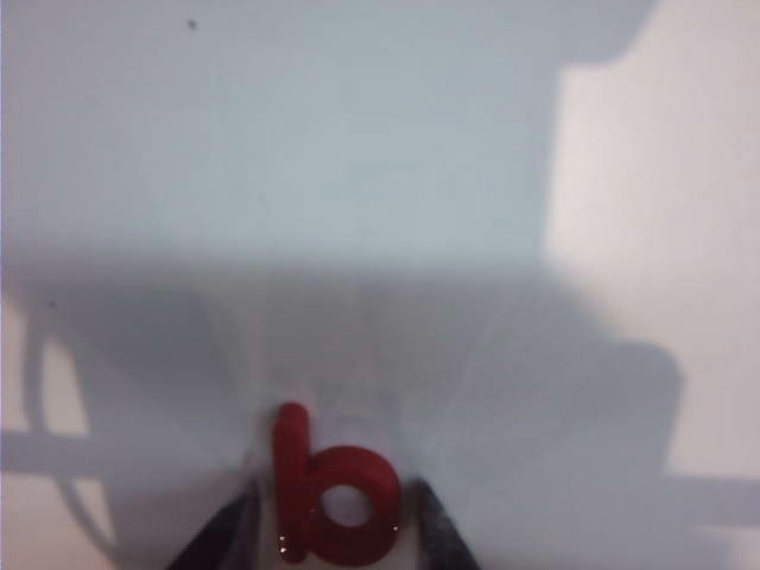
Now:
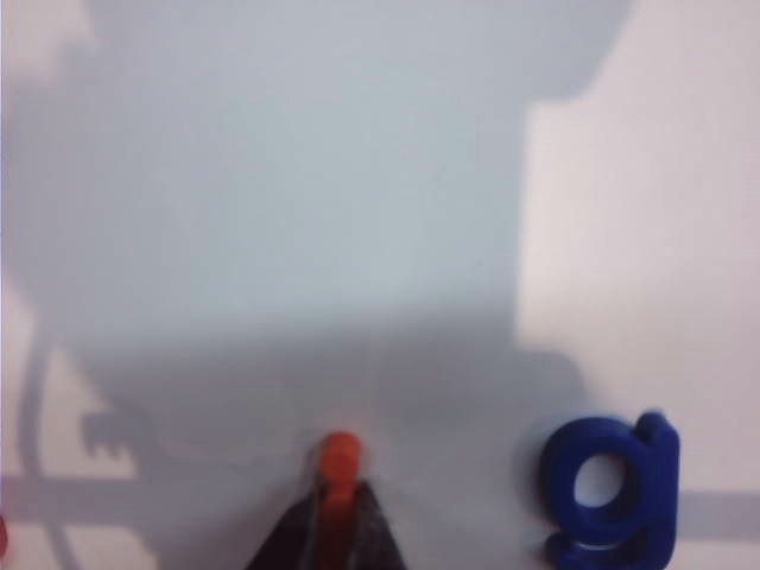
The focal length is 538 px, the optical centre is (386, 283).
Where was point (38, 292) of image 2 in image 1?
out of view
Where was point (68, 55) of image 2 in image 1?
out of view
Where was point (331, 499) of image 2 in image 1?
moved
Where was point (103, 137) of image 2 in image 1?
out of view
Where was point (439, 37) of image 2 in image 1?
out of view
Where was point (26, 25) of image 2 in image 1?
out of view
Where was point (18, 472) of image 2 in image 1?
out of view
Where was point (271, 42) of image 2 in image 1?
out of view
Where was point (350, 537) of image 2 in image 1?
on the gripper
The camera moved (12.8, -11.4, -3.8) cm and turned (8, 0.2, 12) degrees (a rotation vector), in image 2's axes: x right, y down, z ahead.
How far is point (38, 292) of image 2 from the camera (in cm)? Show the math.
Match in image 1: out of view, so can't triangulate
Depth by eye ≈ 9.5 cm
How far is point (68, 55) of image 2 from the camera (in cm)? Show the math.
Match in image 1: out of view, so can't triangulate
Depth by eye ≈ 8.6 cm
